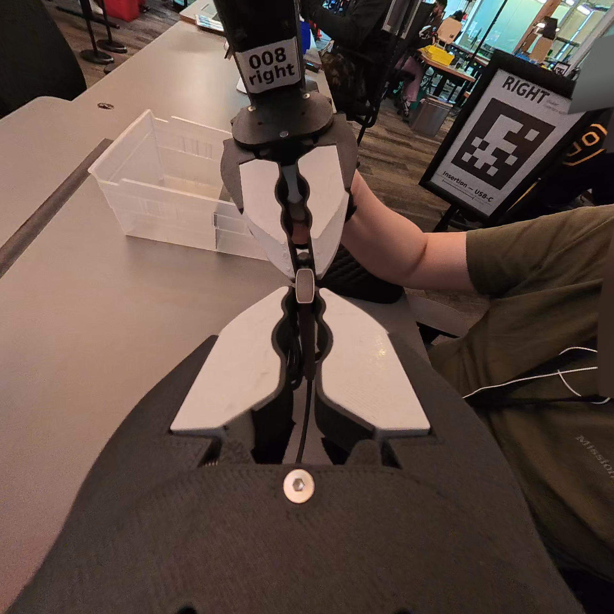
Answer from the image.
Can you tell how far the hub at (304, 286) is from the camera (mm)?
124 mm.
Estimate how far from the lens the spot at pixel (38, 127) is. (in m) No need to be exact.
0.48 m, roughly.
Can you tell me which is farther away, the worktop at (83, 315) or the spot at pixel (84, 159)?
The spot at pixel (84, 159) lies farther out.
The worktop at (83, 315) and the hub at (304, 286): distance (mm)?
Close to 320 mm.
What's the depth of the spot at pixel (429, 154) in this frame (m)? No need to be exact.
3.29 m, roughly.
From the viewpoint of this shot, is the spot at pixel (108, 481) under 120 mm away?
Yes
